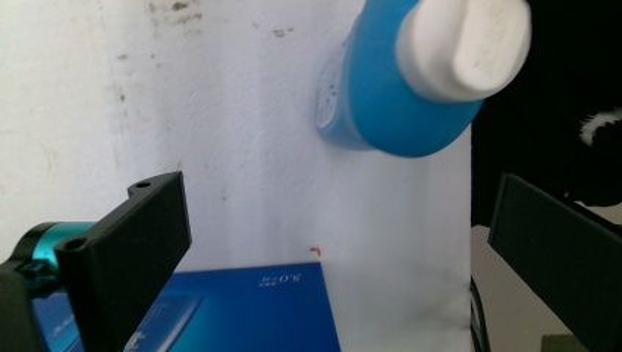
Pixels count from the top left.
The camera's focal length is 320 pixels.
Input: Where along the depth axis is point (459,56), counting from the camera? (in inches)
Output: About 3.1 inches.
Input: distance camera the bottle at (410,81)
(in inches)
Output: That's 3.8 inches.
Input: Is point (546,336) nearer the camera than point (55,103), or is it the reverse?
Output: point (55,103)
